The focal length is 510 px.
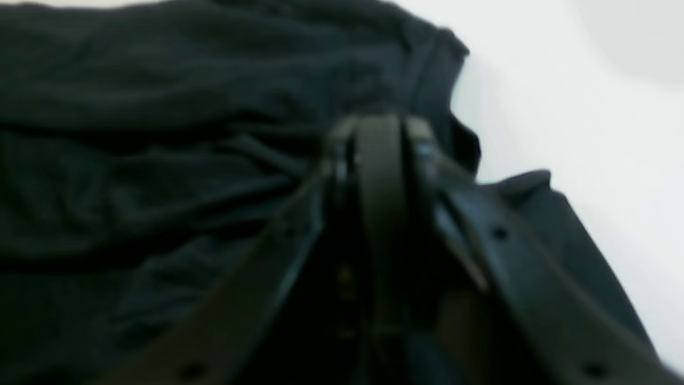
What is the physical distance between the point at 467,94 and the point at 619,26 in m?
0.09

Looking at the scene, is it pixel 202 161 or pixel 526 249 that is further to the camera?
pixel 202 161

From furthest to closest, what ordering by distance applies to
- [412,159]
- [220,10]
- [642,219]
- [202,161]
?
[220,10] > [202,161] > [642,219] > [412,159]

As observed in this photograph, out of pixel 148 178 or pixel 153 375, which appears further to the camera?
pixel 148 178

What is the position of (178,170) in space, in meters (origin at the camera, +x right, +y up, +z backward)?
(-0.080, 0.011, -0.266)

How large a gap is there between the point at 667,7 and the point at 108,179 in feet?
1.05

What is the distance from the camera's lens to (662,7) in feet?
0.85

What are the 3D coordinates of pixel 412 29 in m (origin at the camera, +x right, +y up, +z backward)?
(0.038, 0.086, -0.267)

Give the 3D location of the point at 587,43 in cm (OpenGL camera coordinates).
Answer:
(13.1, 7.9, -26.0)

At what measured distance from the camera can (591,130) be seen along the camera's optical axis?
23.2 cm

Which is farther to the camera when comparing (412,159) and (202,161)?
(202,161)

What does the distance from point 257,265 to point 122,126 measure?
0.26m

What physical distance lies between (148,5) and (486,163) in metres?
0.27

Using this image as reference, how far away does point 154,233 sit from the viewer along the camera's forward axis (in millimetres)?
250

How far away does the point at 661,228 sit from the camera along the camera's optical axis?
198 millimetres

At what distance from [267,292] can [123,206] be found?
0.737 ft

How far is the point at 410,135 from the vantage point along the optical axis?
109 millimetres

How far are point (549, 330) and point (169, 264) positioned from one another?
0.21 m

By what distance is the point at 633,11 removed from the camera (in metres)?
0.26

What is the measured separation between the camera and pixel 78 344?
23.9cm

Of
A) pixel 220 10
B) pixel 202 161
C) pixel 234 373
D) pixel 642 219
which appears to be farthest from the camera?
pixel 220 10

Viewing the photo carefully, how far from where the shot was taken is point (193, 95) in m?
0.29

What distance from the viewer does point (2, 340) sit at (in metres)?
0.28
